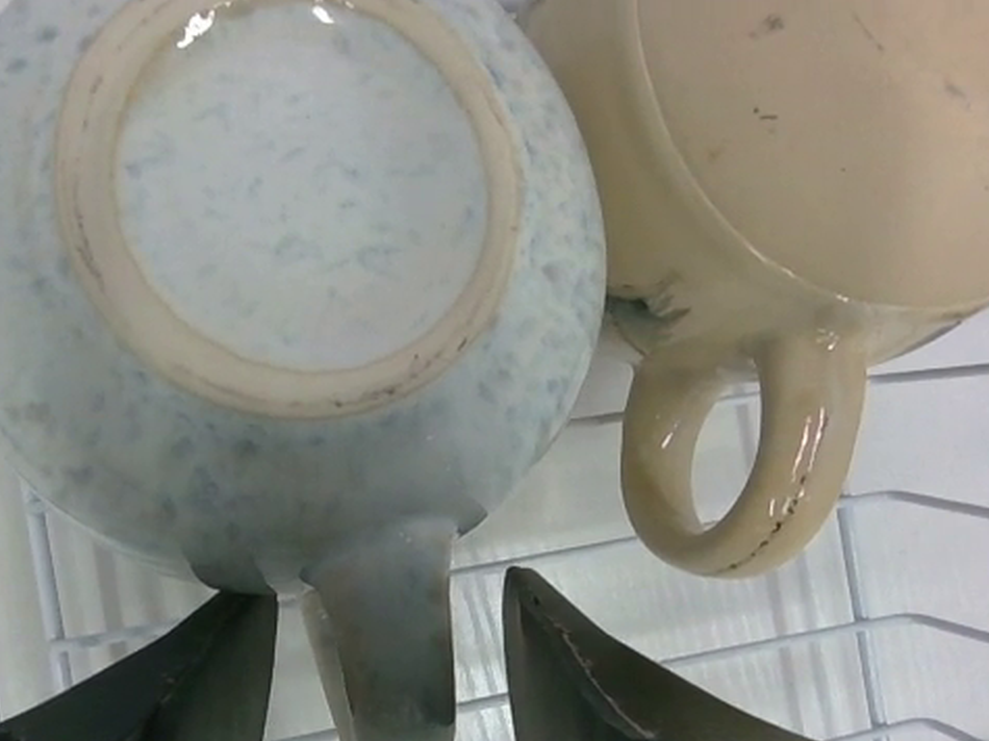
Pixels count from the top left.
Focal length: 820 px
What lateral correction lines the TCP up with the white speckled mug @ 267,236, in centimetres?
Something like 1.5 cm left.

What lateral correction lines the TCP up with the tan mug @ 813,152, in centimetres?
Something like 5.8 cm right.

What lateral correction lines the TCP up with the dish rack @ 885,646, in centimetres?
Something like 14.2 cm right.

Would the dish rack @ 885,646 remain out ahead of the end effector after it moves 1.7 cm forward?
yes

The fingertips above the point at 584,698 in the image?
Yes.

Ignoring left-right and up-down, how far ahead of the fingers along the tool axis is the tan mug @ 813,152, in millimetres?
I'd say 25 mm.

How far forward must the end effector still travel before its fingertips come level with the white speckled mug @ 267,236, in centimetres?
0.6 cm ahead.

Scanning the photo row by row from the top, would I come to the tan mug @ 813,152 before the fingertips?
Yes.

